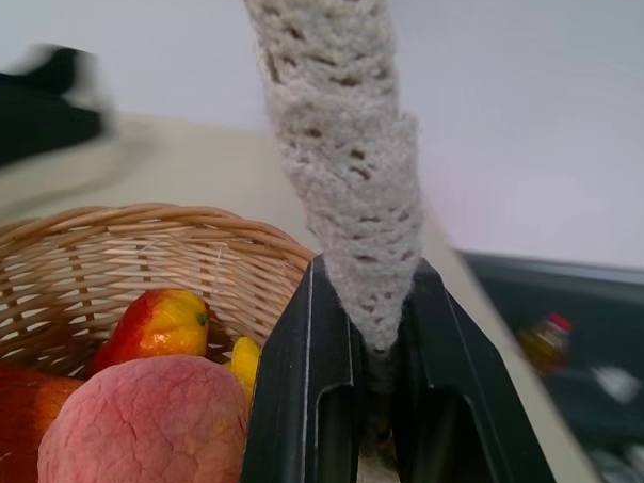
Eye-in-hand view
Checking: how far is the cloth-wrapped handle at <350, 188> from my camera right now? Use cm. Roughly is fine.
6 centimeters

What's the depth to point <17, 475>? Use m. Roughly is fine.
0.15 meters

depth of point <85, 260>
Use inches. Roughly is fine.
8 inches

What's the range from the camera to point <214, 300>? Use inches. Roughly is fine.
9 inches

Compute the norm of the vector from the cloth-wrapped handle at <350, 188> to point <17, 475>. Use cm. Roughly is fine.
17 centimeters

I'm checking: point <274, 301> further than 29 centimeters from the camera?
Nope

